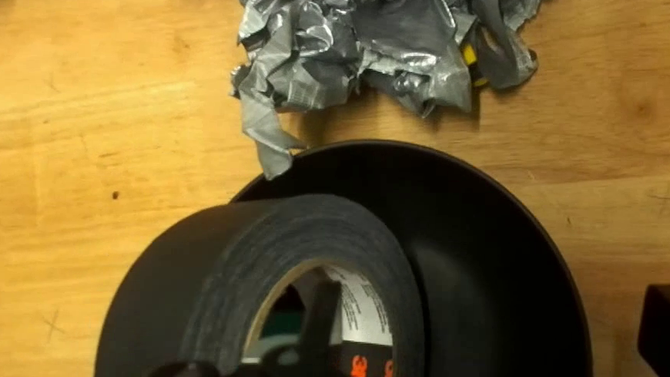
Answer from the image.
In the real scene, the spot at (514, 149) and the spot at (616, 148) are separated by 5 centimeters, point to point.
Looking through the camera, the spot at (50, 172) is about 35 centimeters away.
The spot at (462, 153) sits deeper in the scene than the spot at (278, 361), by 17 centimeters.
Along the camera's viewing axis, the spot at (616, 148) is 26 centimeters out.
The camera sees the spot at (514, 149) at a depth of 28 centimeters.
Along the camera's viewing axis, the spot at (649, 255) is 25 centimeters out.
Along the camera's viewing axis, the spot at (33, 363) is 34 centimeters out.
